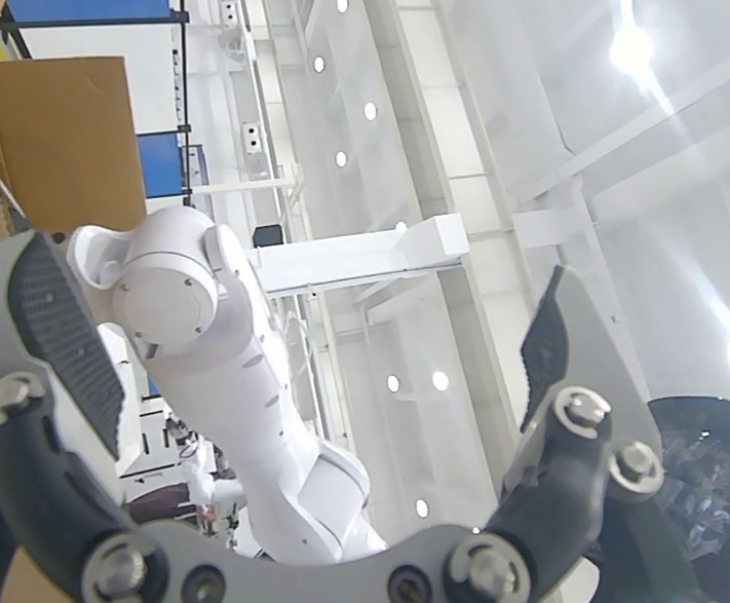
(1) Compute the norm of the vector from the point at (666,399) to the point at (407,14).
A. 3.0m B. 11.1m C. 5.7m D. 21.3m
Solution: C
(2) Compare the depth of the point at (171,111) and the point at (665,571). Which is farther?
A. the point at (171,111) B. the point at (665,571)
Solution: A
(3) Answer this for the image: the point at (203,370) closer to the camera than the point at (137,17)?
A. Yes B. No
Solution: A
